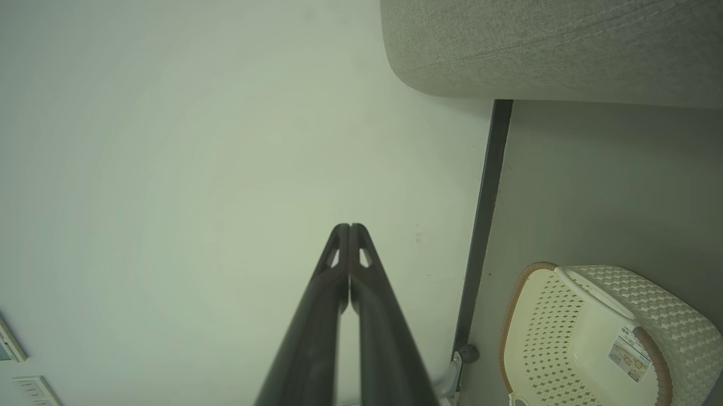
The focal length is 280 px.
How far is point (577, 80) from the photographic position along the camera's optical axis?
0.188 m

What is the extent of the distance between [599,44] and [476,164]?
0.562 meters

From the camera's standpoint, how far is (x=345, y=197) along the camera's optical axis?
0.663m

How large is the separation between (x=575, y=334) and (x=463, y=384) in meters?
0.630

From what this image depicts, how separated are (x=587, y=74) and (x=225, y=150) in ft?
1.902

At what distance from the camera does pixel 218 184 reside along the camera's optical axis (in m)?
0.589

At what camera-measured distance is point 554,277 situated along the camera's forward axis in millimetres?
466

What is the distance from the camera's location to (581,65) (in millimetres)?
169

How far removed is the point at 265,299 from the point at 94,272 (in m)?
0.383

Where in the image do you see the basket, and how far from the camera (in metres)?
(599, 332), 0.481 metres

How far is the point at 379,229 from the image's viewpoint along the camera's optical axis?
0.717 metres

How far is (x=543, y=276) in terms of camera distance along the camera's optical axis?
45.7 centimetres

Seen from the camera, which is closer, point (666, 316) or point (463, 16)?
point (463, 16)

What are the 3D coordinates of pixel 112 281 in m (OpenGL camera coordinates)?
(-0.573, -0.130, -0.620)

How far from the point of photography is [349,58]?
53.3 cm

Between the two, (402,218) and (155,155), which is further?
(402,218)

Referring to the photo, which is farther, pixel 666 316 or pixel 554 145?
pixel 554 145

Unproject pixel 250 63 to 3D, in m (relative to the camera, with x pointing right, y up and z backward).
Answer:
(-0.204, 0.297, -0.505)
